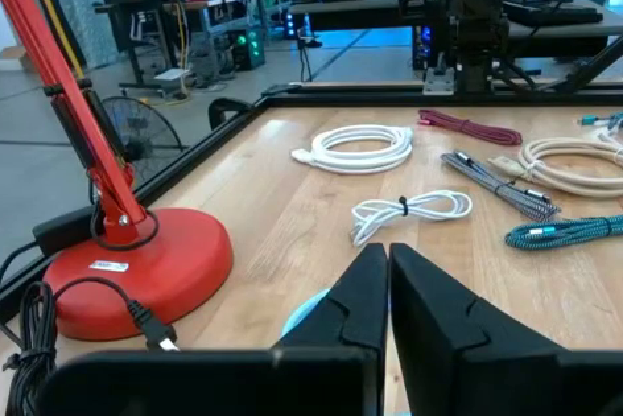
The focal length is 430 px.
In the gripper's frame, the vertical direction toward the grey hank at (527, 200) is down.
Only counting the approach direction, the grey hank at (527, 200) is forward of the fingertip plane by 28.4 cm.
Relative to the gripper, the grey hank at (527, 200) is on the right.
